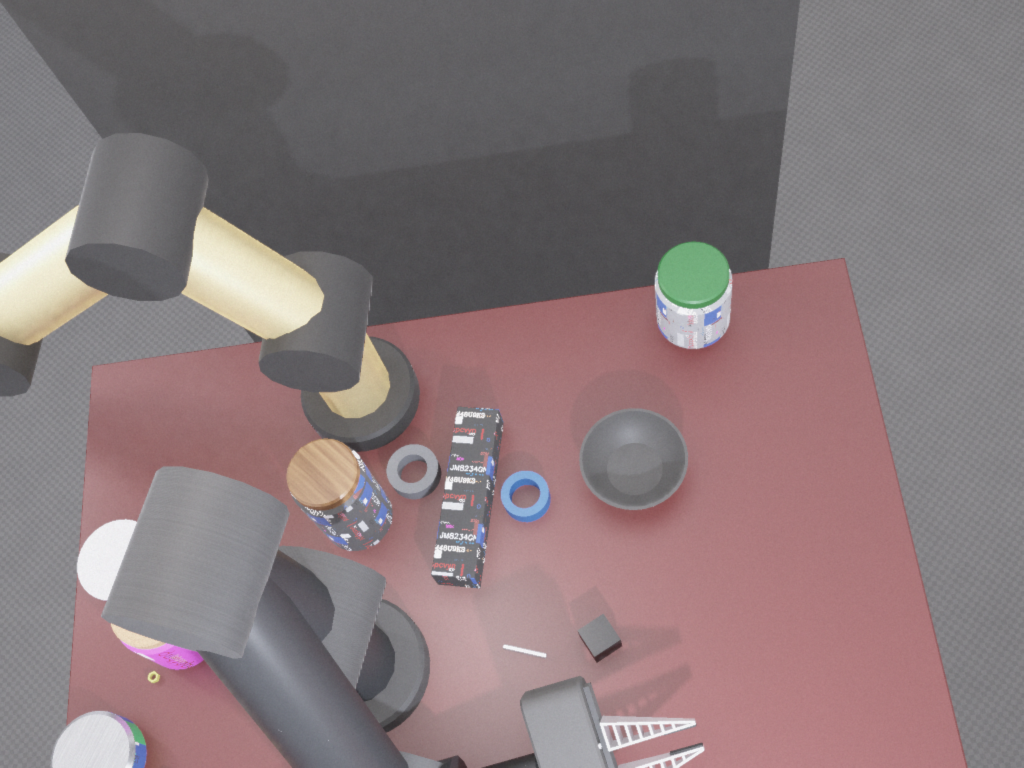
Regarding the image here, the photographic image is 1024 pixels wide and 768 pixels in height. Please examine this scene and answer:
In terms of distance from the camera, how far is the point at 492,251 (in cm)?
182.8

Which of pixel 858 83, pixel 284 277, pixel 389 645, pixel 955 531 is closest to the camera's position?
pixel 284 277

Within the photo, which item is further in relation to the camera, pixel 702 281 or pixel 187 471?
pixel 702 281

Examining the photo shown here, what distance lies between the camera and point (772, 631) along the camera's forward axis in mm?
1129

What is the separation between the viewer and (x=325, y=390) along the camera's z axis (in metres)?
1.144

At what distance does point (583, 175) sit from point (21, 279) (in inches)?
34.13

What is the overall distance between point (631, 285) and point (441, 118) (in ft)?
1.817

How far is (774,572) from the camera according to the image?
1153 mm

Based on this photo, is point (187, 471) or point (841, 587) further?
point (841, 587)

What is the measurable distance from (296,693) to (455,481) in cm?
34.5

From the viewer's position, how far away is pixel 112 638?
3.995ft

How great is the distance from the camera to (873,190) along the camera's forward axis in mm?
2278

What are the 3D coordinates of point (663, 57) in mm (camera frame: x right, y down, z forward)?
(186, -402, 1456)

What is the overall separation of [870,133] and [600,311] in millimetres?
1270

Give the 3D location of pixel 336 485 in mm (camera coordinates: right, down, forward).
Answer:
(-163, 94, 1100)

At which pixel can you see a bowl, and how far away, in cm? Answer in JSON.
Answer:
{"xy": [633, 459], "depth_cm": 121.6}

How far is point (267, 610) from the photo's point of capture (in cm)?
86.2

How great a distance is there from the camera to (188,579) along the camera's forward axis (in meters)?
0.803
